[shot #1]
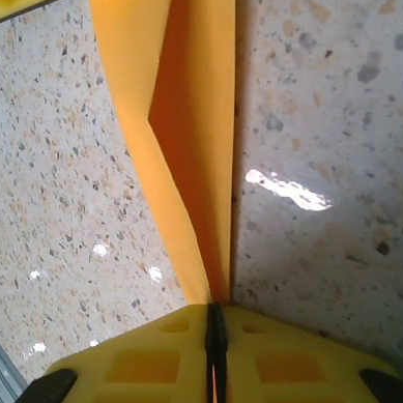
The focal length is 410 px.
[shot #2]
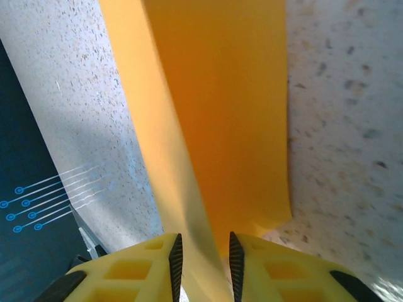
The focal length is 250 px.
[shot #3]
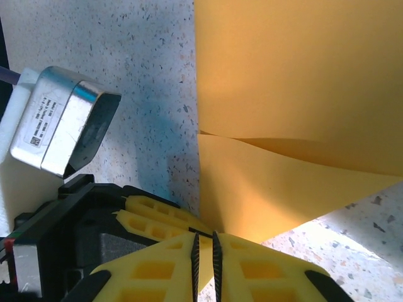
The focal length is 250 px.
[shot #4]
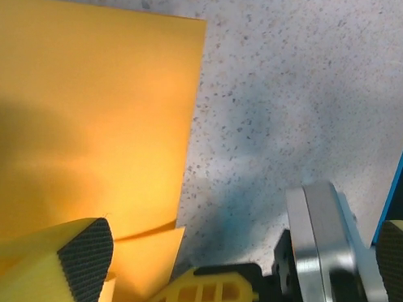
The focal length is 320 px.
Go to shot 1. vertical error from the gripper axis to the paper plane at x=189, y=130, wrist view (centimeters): up: 4.3
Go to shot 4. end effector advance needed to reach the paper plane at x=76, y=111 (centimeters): 3.4
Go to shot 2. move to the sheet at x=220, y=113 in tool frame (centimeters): right: 0.4; up: 5.0; forward: 0.3
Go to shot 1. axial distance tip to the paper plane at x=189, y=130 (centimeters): 1.2
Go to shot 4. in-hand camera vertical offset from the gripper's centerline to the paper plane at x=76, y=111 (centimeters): up: 2.3
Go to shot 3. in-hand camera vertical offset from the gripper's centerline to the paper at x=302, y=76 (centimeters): up: 5.7
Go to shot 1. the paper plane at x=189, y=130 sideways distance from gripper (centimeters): left: 0.6
